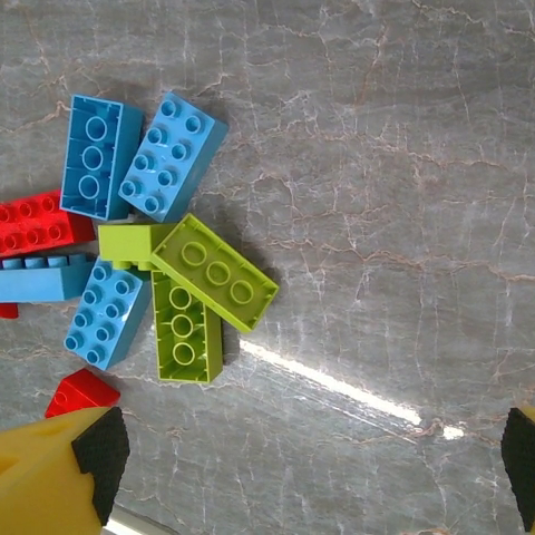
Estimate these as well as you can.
> Measured horizontally, which side edge of the photo is a longer distance from the light blue lego @ (182, 139): left or right?
right
> After mirroring the image left-to-right, is the blue brick @ (115, 300) on the left or right side?
right
> In a coordinate system for this image where y increases upward, would the light blue lego @ (182, 139) get a higher y value than the lime green lego @ (192, 255)?
yes
